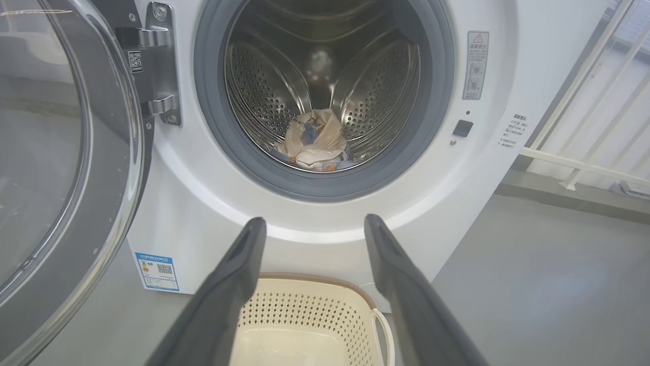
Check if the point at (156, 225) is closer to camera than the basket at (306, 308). yes
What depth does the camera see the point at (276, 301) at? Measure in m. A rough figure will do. About 0.48 m from the camera.
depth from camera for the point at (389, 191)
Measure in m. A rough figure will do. Depth: 0.40 m.
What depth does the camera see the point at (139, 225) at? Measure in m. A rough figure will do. Maybe 0.40 m.
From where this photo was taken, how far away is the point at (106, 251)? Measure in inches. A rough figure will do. About 7 in from the camera.
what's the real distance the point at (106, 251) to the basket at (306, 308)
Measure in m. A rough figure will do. I get 0.40 m.
